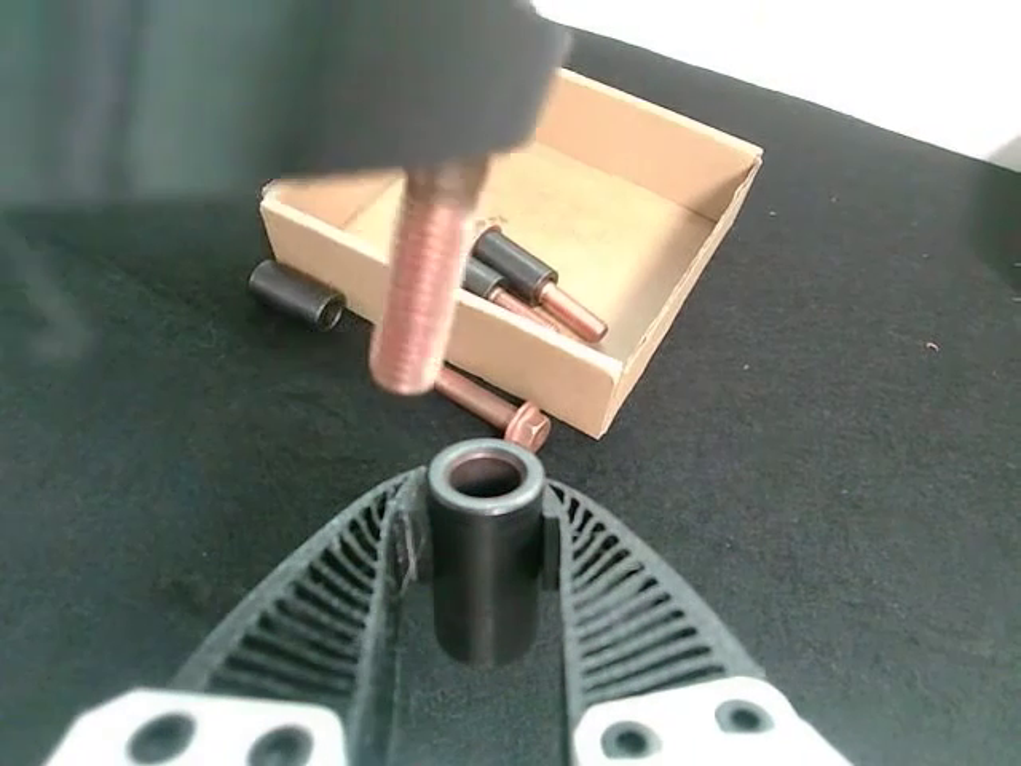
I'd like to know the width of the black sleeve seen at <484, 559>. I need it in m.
About 0.018 metres

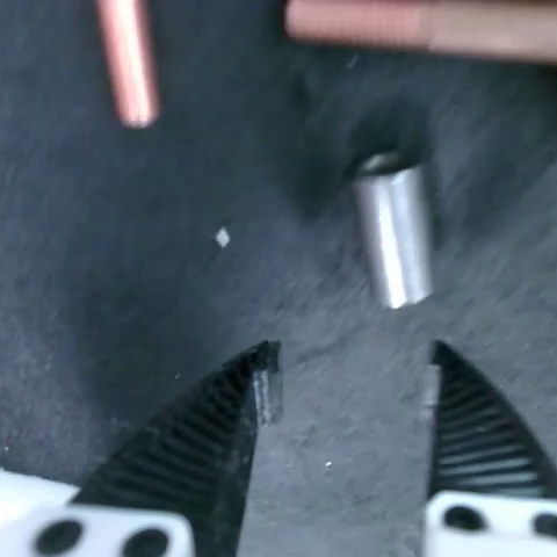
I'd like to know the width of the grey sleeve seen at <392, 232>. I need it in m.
About 0.017 metres

